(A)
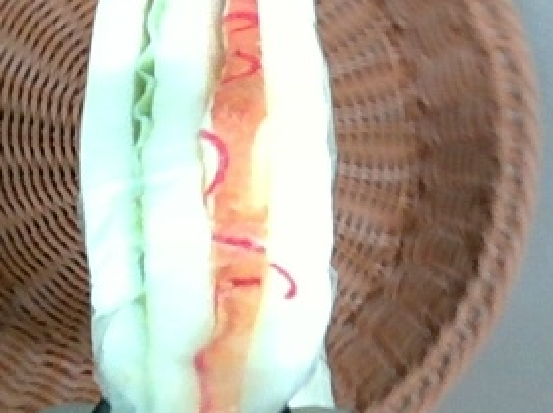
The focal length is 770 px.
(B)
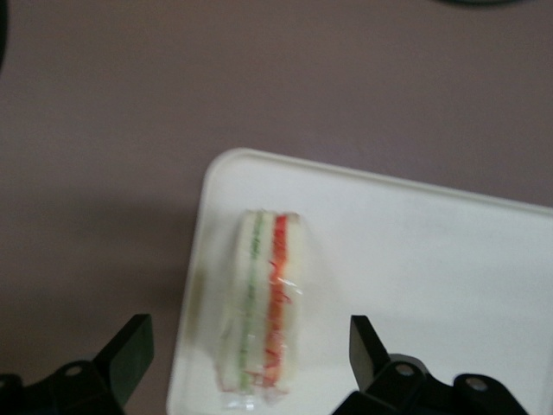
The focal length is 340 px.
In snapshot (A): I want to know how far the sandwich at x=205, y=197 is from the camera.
141 millimetres.
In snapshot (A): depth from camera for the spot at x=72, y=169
349 millimetres.
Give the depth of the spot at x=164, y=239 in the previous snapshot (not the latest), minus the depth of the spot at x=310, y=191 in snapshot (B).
-170 millimetres.
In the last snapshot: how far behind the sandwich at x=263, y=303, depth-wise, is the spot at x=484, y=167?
76 millimetres.
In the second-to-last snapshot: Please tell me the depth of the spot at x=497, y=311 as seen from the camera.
303 millimetres.
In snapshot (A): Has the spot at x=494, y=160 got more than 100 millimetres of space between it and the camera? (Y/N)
Y.
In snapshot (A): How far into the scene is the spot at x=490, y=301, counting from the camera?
302 millimetres.
